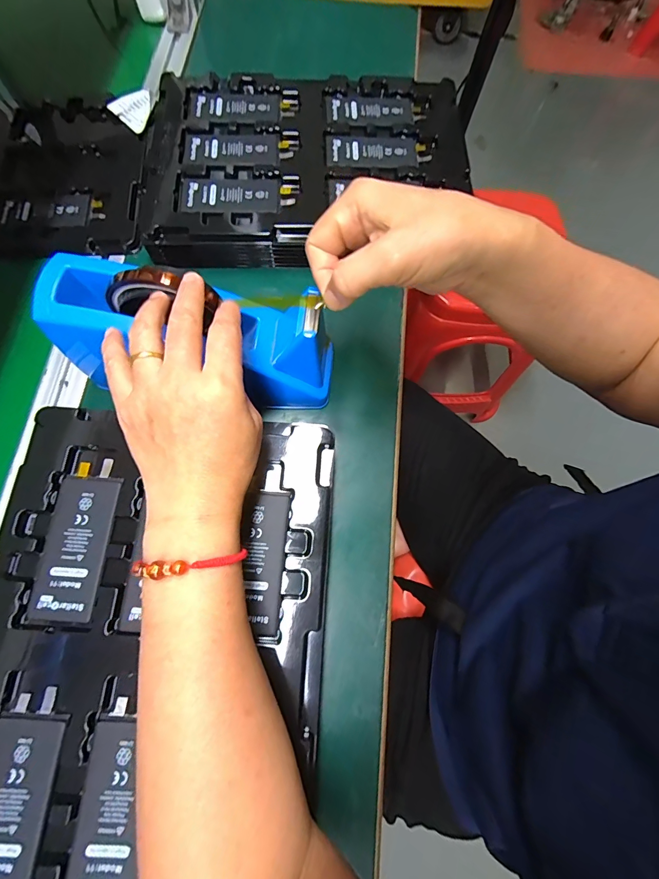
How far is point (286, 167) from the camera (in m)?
0.382
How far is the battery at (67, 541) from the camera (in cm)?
26.2
